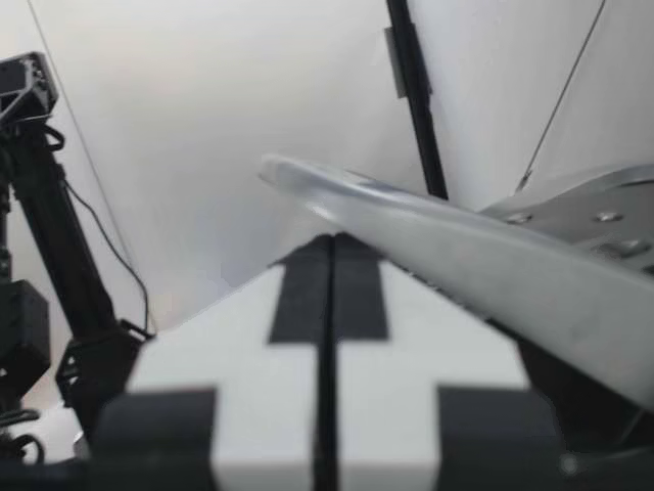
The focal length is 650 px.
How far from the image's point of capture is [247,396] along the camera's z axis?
66mm

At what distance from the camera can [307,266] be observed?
96 millimetres

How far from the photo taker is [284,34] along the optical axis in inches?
31.64

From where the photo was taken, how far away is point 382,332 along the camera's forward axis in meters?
0.077

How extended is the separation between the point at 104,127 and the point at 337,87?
1.152 ft

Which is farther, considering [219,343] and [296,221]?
[296,221]

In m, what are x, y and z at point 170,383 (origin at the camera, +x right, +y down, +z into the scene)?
(-0.016, 0.014, 0.069)

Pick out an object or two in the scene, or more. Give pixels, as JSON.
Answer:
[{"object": "silvery handle", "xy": [492, 257]}]

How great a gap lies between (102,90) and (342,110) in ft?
1.140

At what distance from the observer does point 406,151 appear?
2.601ft

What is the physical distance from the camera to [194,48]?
33.43 inches

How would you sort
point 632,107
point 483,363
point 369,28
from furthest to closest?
point 369,28, point 632,107, point 483,363

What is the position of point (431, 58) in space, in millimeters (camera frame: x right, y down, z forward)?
(115, -210, 697)

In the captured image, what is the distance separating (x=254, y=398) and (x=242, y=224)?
0.842 m

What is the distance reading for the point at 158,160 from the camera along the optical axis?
0.913 metres

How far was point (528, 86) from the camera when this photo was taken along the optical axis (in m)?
0.567

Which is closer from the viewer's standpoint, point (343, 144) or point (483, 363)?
point (483, 363)

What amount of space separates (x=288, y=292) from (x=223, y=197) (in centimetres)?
82.4
